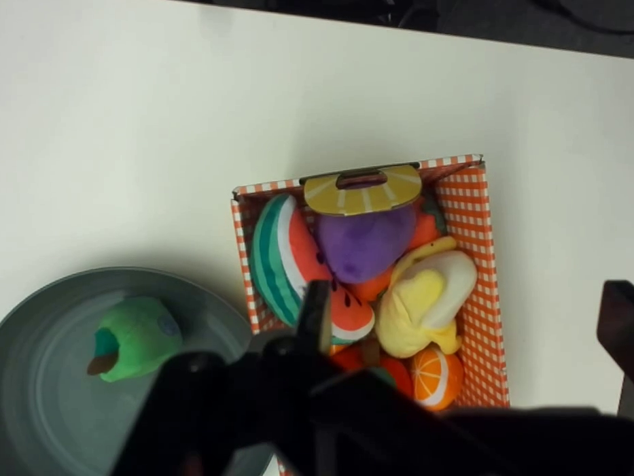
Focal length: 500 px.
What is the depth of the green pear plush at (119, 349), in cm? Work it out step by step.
True size ≈ 7.9 cm
Edge pixels: (87, 373), (168, 313)
Size in the image = √((168 - 87)² + (373 - 313)²) = 101 px
Depth = focal length × true size / size in the image = 500 × 7.9 / 101 = 39.1 cm
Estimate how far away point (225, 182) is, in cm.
43.5
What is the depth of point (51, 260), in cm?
43.1
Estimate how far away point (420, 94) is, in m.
0.439
